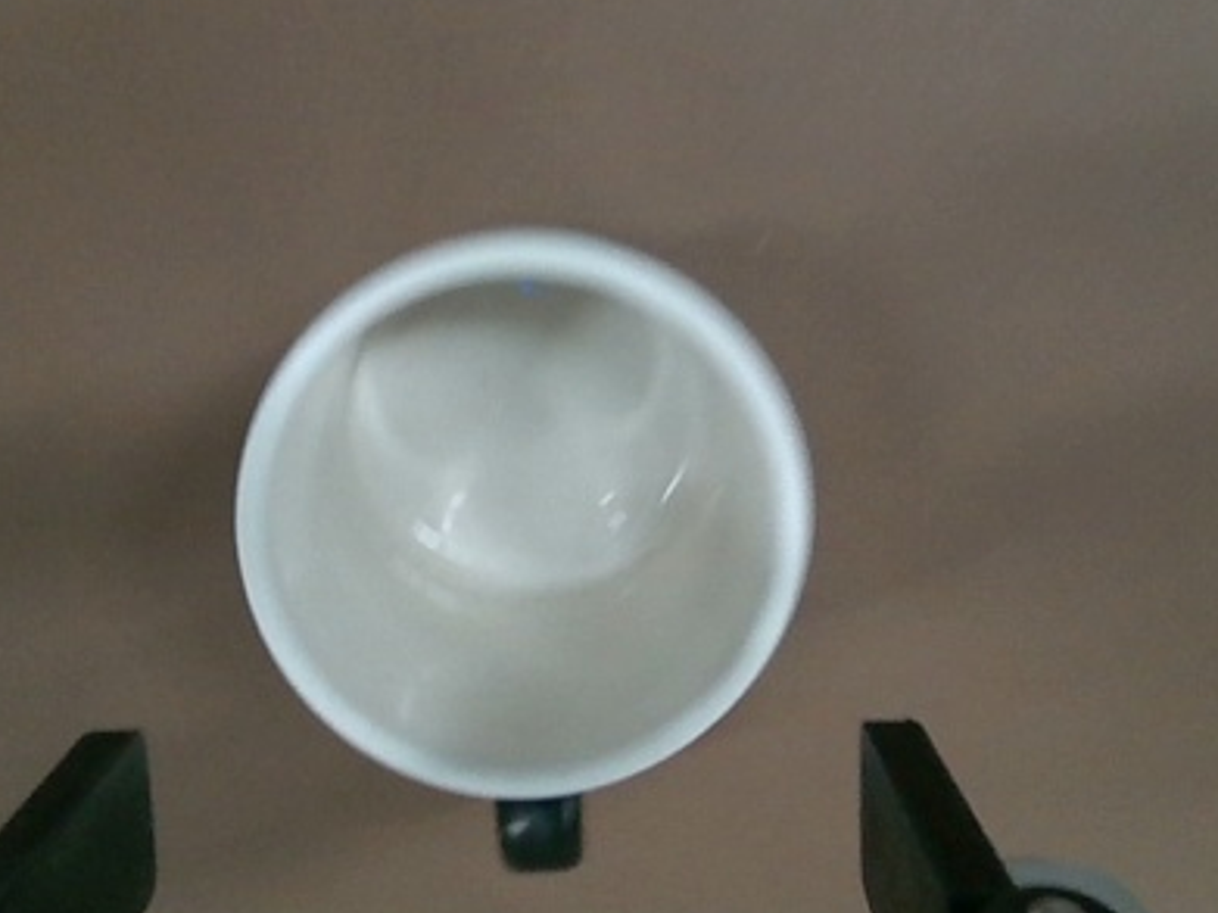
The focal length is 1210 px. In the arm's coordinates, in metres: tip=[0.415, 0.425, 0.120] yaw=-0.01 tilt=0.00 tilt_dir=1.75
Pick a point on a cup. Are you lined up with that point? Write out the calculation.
Cup: pixel (524, 487)
Where the gripper would land: (538, 513)
Offset right in the image ≈ -0.003 m
Offset up in the image ≈ 0.005 m
Image right, in the arm's axes = (cos(yaw), sin(yaw)) = (cos(-0.01), sin(-0.01)) = (1.000, -0.010)
Image up, in the arm's axes = (-sin(yaw), cos(yaw)) = (0.010, 1.000)
Move = offset right × image right + offset up × image up = -0.003 × (1.000, -0.010) + 0.005 × (0.010, 1.000) = (-0.003, 0.005) m
New position = tip + move = (0.415, 0.425) + (-0.003, 0.005) = (0.412, 0.430) m
Distance to move = √((-0.003)² + 0.005²) = 0.006 m
Lined up (within 0.02 m)? 0.006 < 0.02, so yes
